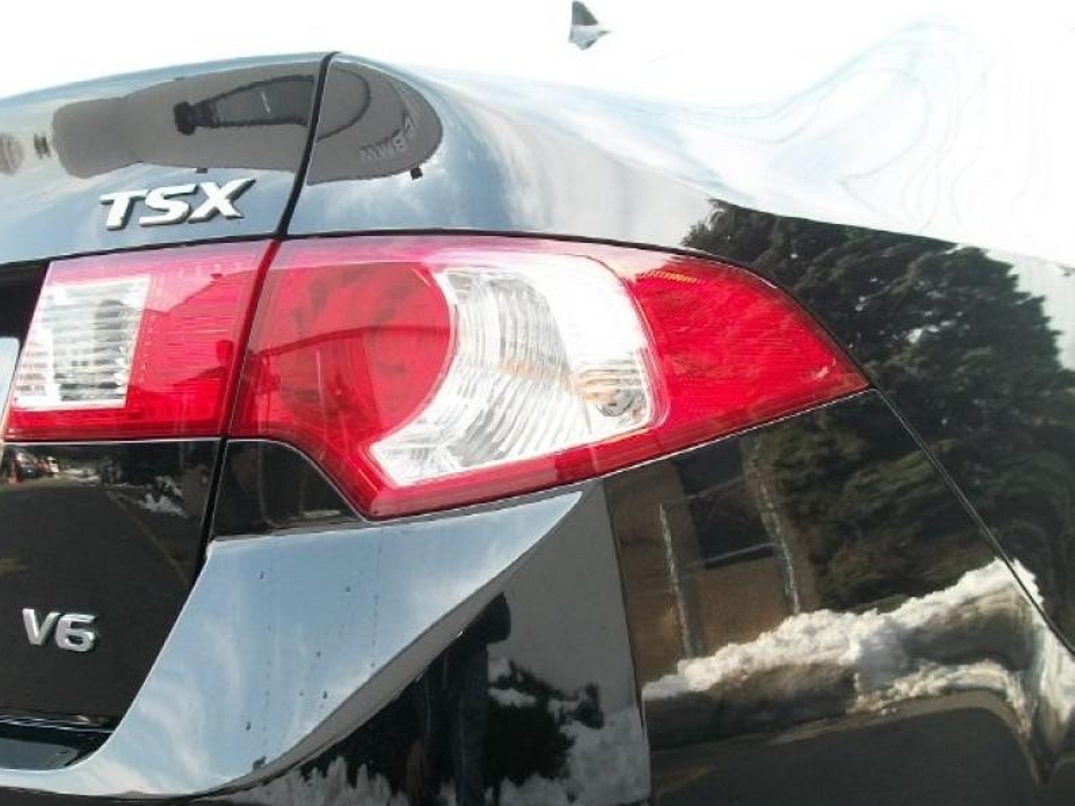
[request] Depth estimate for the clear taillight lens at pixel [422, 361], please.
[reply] 1.32 meters
